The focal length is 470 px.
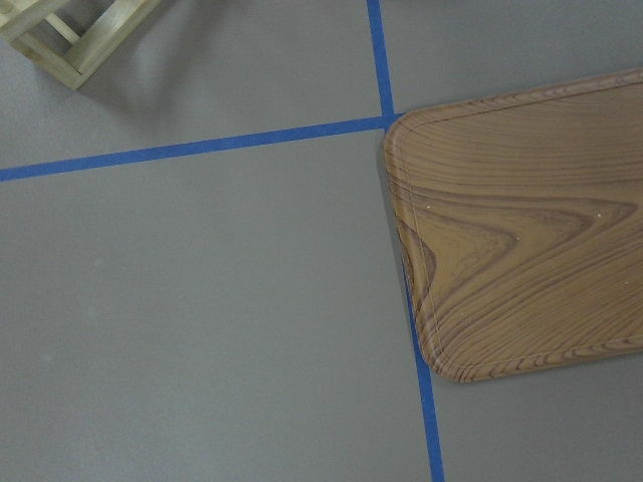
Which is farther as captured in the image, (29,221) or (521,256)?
(29,221)

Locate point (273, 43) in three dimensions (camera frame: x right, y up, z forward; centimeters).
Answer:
(-3.9, 16.4, 38.2)

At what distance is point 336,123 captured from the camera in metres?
0.378

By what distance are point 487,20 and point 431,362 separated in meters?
0.276

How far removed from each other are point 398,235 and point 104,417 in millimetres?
277

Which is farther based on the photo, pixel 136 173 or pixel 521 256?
pixel 136 173

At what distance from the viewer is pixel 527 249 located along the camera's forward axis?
0.356 metres

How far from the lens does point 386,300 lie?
37.1 centimetres

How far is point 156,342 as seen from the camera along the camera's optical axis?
37.7cm

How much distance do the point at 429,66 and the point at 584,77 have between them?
0.120m

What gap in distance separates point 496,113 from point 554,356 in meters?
0.191

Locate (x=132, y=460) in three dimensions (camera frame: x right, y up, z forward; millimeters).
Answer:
(-152, -174, 373)

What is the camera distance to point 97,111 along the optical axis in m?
0.385

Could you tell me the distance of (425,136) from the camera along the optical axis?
0.362 meters

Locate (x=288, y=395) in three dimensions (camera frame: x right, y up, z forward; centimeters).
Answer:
(-2.6, -12.0, 37.1)

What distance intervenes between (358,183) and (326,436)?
7.97 inches

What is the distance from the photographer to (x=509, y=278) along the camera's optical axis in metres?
0.356

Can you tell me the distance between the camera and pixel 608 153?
0.357 meters

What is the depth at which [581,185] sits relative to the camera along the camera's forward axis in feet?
1.171

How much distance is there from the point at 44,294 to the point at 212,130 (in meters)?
0.193

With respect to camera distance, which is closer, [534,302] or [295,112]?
[534,302]
